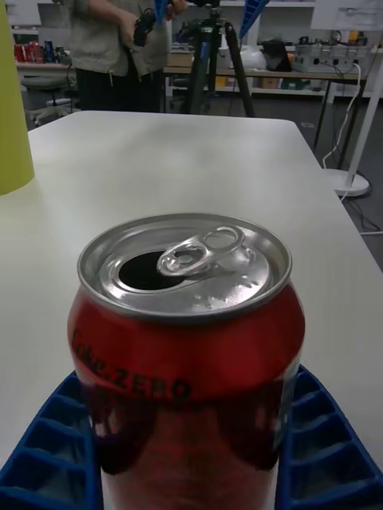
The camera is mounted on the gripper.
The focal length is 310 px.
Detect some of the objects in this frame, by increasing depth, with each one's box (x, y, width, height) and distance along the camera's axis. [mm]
1. black tripod: [134, 0, 121, 117]; 1174 mm
2. white plastic bag: [241, 46, 26, 24]; 2227 mm
3. white pole stand: [327, 59, 56, 137]; 2241 mm
4. stool: [21, 77, 51, 49]; 3652 mm

